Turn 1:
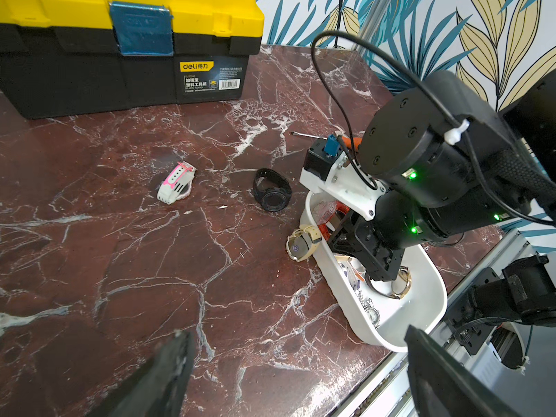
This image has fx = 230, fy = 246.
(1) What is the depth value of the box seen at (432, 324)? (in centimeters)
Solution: 30.4
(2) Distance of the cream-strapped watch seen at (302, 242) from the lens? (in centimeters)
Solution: 33.1
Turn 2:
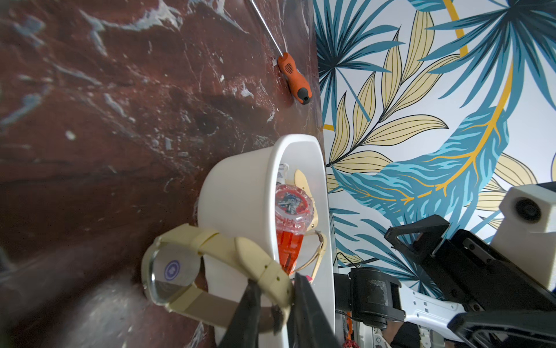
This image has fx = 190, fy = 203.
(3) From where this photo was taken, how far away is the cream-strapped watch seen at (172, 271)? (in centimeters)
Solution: 11.1
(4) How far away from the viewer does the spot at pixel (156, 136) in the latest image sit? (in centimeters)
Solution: 11.2
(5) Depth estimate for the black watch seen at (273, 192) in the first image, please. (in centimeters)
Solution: 36.1
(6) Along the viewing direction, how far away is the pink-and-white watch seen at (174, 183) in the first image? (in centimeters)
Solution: 33.2
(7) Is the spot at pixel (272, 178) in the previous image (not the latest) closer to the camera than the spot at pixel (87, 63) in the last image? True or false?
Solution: false
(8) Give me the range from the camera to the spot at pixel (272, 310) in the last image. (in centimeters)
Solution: 8.8
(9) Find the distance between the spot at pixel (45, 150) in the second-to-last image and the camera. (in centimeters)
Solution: 34.6
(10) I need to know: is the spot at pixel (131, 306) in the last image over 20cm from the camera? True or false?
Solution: false
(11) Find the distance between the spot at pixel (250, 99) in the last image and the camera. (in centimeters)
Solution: 21.4
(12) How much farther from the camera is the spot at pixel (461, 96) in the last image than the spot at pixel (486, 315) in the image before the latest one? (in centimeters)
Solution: 13.9
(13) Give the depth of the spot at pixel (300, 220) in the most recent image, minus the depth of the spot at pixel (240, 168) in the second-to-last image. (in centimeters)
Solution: -28.6
